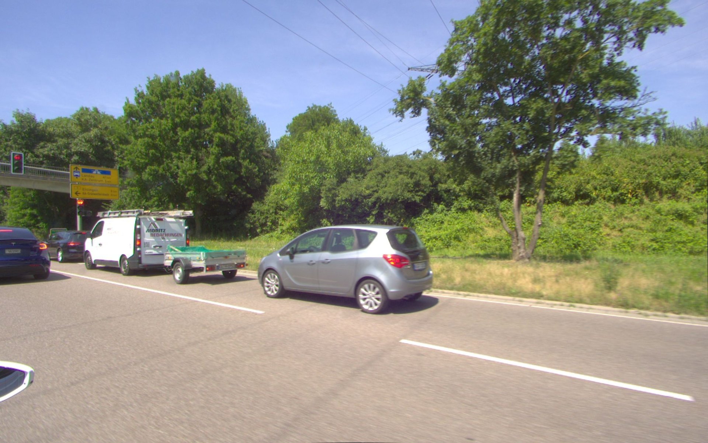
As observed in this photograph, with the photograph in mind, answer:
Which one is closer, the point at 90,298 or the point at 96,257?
the point at 90,298

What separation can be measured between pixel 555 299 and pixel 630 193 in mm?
13897

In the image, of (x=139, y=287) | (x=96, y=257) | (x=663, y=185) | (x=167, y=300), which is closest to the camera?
(x=167, y=300)

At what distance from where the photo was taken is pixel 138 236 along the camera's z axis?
11722mm

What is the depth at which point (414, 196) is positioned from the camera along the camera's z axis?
21.5 meters

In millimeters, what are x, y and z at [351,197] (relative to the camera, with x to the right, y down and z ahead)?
(-194, -1713, 20999)

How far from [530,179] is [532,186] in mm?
436

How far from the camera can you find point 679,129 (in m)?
20.0

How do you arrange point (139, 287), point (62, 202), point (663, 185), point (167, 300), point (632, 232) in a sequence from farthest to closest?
point (62, 202), point (663, 185), point (632, 232), point (139, 287), point (167, 300)

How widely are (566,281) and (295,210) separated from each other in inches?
727

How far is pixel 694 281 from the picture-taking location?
25.2ft

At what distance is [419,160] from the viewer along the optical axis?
25.5m

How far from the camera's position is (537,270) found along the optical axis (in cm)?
906

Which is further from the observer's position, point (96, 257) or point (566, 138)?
point (96, 257)

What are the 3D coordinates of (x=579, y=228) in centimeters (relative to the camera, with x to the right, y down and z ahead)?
(1026, 1, 1648)

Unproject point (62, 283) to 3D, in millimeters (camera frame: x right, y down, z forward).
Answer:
(-8022, 1462, 9950)

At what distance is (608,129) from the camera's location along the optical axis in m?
9.00

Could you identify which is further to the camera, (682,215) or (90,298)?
(682,215)

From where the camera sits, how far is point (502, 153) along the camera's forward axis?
10.1 m

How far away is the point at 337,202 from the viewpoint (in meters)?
21.8

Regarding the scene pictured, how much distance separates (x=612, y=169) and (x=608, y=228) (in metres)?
4.23

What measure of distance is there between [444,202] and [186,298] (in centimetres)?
1722

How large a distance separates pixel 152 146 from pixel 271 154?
39.9 ft
